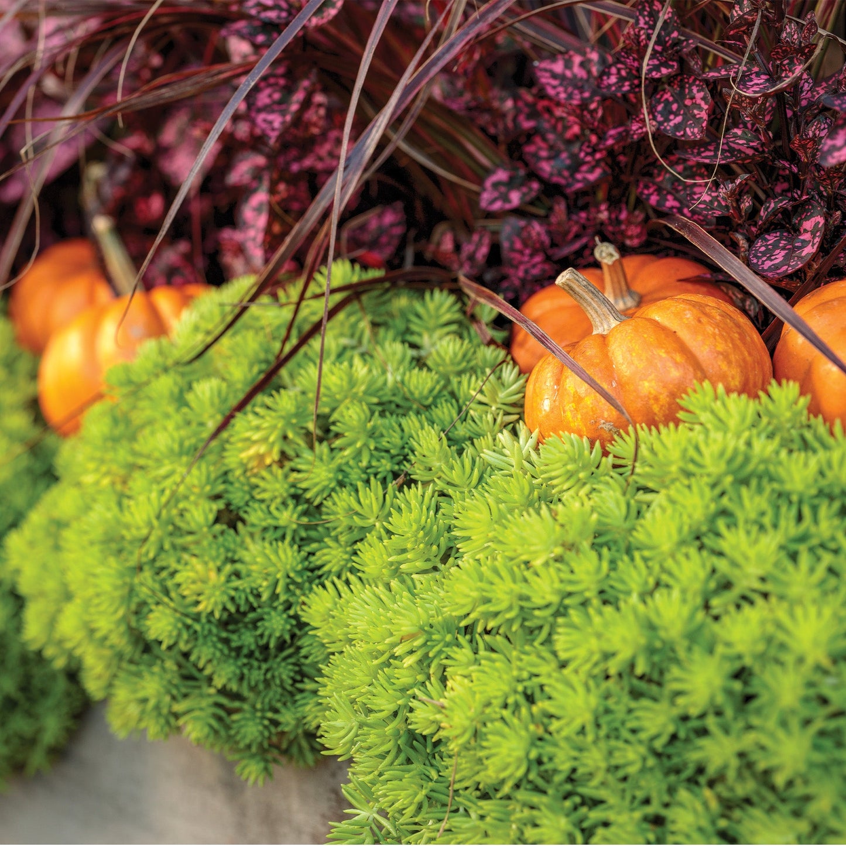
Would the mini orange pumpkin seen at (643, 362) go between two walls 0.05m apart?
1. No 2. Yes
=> 1. No
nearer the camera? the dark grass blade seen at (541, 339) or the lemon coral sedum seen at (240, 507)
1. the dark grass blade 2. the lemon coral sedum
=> 1. the dark grass blade
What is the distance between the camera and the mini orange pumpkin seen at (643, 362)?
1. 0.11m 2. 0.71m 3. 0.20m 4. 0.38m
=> 4. 0.38m
